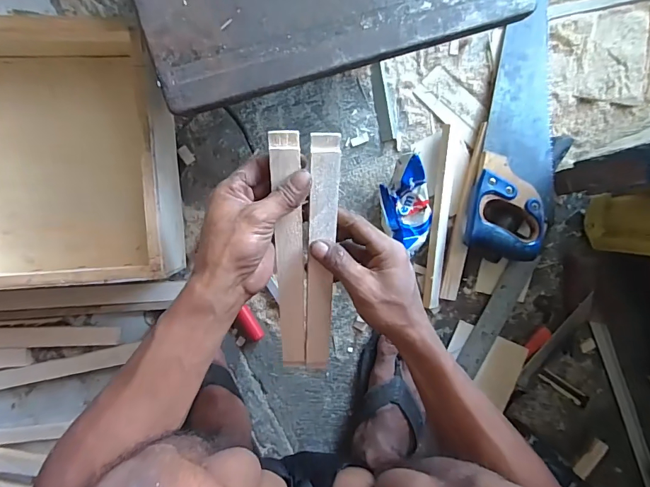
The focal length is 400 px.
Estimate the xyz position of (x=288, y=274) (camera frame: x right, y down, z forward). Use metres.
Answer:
(-0.036, 0.031, 0.398)

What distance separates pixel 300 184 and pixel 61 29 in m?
0.348

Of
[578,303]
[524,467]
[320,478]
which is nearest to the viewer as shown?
[524,467]

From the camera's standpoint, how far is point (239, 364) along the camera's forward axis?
1.924 feet

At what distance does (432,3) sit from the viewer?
1.142 feet

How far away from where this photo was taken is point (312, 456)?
1.730 ft

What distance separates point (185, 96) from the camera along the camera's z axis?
333 millimetres

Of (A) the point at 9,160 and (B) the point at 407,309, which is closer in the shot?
(B) the point at 407,309

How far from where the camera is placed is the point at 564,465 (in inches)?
22.97

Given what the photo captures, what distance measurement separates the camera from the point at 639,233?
536 mm

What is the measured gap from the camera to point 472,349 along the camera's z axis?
605mm

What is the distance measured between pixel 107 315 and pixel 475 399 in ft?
1.609

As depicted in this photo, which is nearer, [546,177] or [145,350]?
[145,350]

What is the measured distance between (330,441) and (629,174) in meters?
0.540

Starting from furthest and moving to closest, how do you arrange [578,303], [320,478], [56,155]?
[578,303]
[56,155]
[320,478]

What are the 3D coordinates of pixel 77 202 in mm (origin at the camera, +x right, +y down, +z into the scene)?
(-331, -55, 534)

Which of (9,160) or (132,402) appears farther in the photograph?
(9,160)

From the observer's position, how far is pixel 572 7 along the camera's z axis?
58.9cm

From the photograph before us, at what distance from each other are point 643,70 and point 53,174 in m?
0.854

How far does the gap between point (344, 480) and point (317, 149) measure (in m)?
0.323

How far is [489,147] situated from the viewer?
0.570m

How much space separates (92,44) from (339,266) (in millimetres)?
395

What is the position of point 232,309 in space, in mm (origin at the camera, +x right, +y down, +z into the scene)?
(-79, 57, 341)
